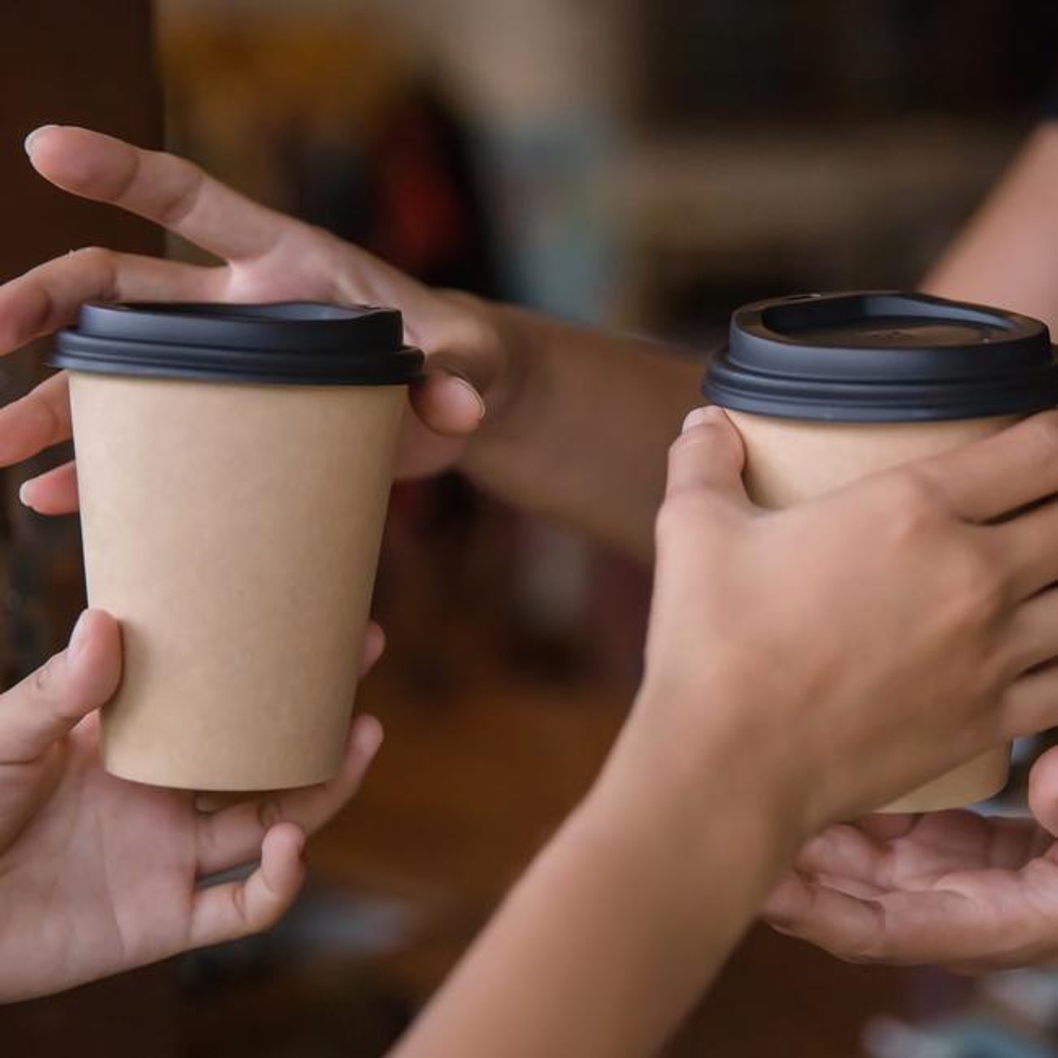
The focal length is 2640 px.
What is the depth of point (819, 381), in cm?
61.4
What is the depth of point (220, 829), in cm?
72.0
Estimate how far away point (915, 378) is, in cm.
60.9
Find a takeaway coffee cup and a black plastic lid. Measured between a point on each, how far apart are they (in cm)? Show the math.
Takeaway coffee cup: pixel (235, 528), depth: about 64.7 cm
Black plastic lid: pixel (241, 344), depth: about 62.8 cm
Offset across the image: about 4.4 cm
Depth offset = 64.7 - 62.8 = 1.9 cm
Total distance = sqrt(offset across the image^2 + depth offset^2) = sqrt(4.4^2 + 1.9^2) = 4.8 cm
